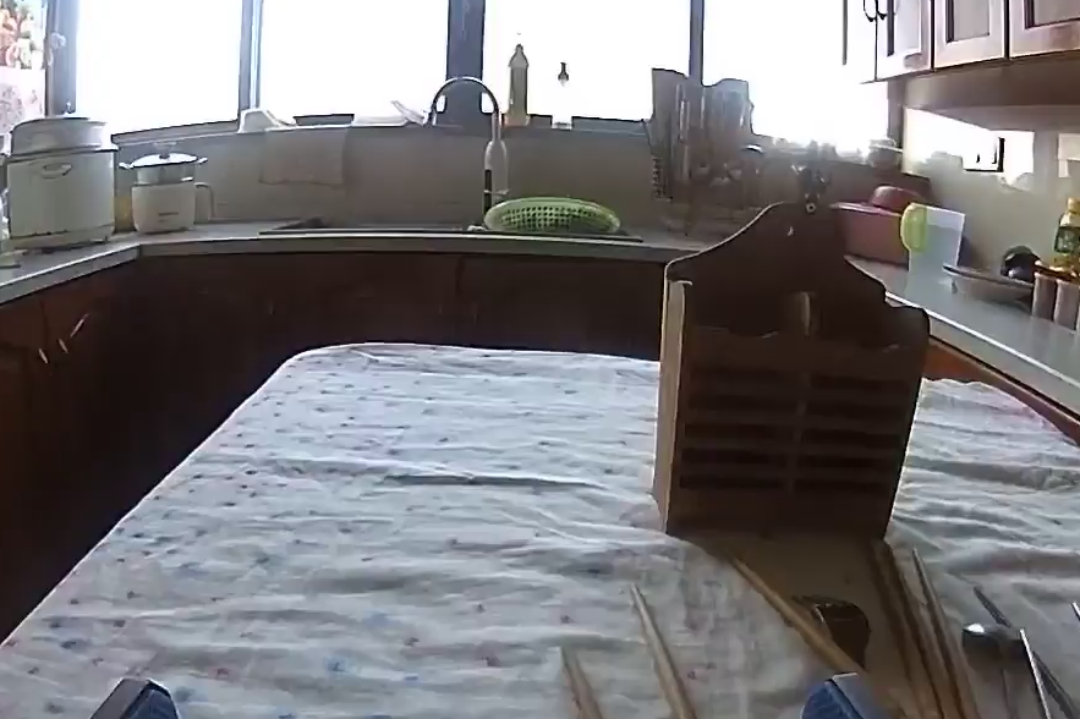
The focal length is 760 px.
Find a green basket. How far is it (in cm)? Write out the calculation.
Pixel: (532, 217)
Endpoints: (484, 216), (618, 216)
Size in pixels = 618 - 484 = 134 px
True size ≈ 28.6 cm
Distance = focal length × true size / size in pixels = 760 × 28.6 / 134 = 162.2 cm
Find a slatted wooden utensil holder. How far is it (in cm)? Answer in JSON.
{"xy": [790, 372], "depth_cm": 37.5}
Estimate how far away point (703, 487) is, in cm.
40.4
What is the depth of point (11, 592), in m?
1.075
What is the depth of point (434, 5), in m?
1.875
